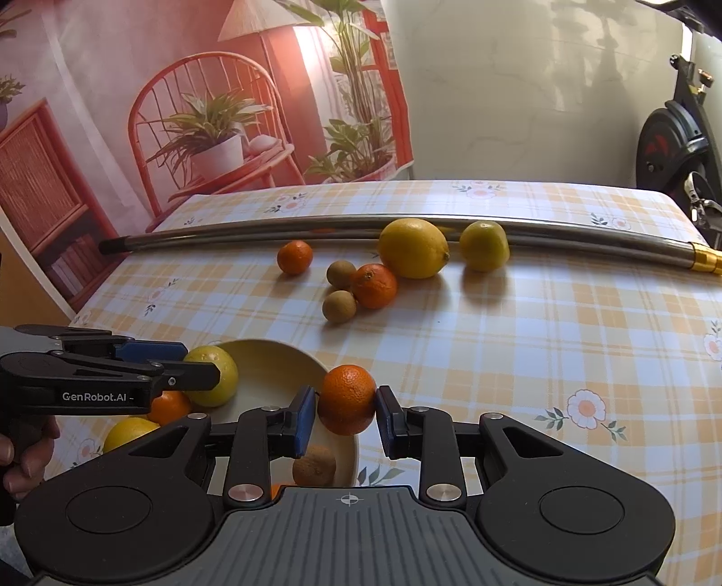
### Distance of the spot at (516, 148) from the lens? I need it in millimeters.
1127

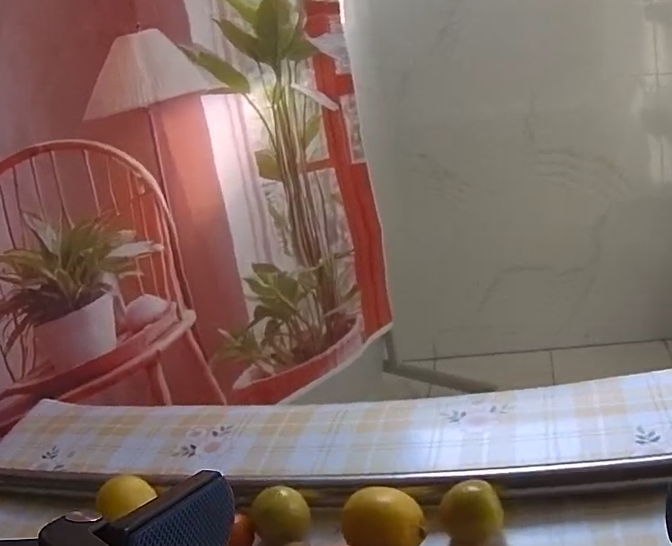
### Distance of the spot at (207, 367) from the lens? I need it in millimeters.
1165

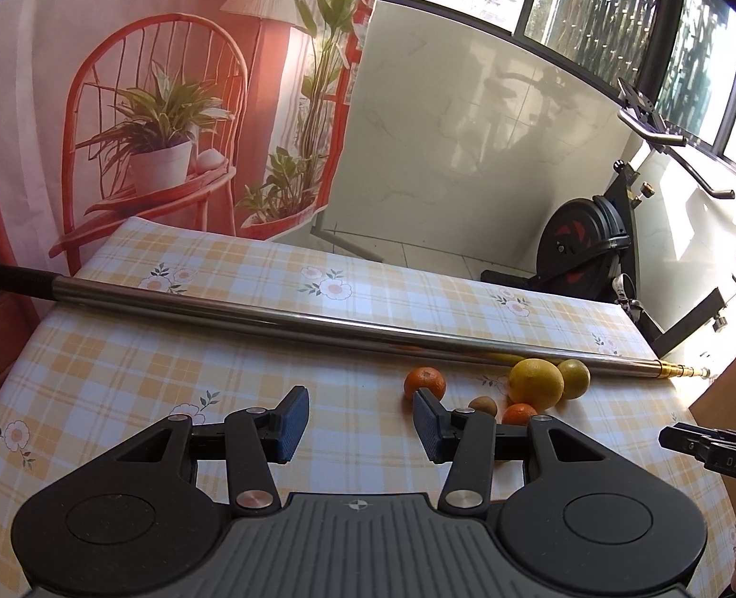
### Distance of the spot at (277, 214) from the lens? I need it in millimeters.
983

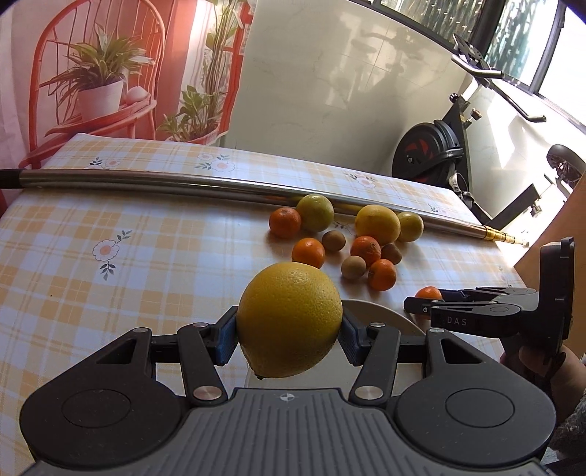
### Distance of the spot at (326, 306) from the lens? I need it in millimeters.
116

